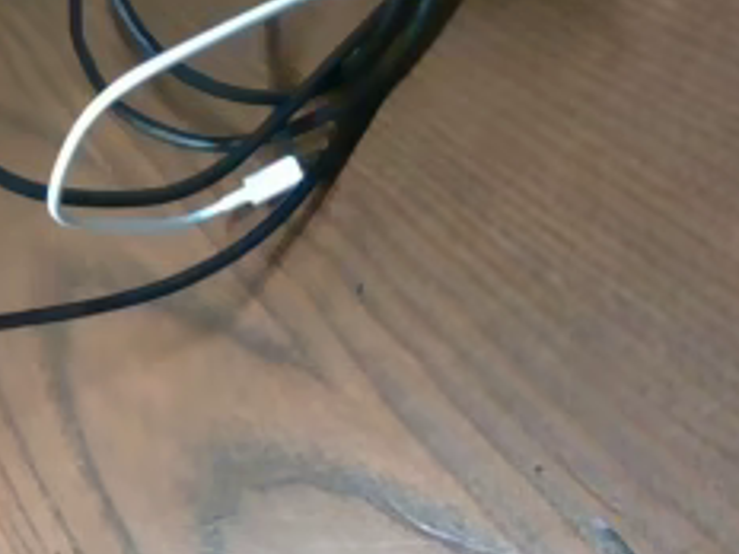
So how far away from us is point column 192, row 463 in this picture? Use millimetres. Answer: 287 millimetres.
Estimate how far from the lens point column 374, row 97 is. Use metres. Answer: 0.306 metres.
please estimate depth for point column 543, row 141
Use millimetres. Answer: 281 millimetres.
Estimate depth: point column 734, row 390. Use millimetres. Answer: 240 millimetres.
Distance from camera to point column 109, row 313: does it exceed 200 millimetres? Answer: Yes.
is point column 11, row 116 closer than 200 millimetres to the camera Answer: No.
